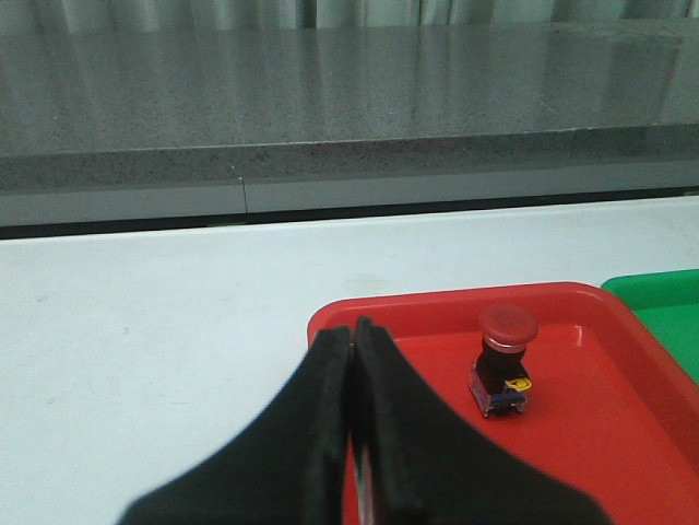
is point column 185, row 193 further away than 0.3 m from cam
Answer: Yes.
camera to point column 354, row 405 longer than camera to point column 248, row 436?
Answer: Yes.
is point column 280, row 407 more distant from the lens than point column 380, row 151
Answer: No.
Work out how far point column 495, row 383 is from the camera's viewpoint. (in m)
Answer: 0.371
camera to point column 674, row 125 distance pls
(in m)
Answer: 0.616
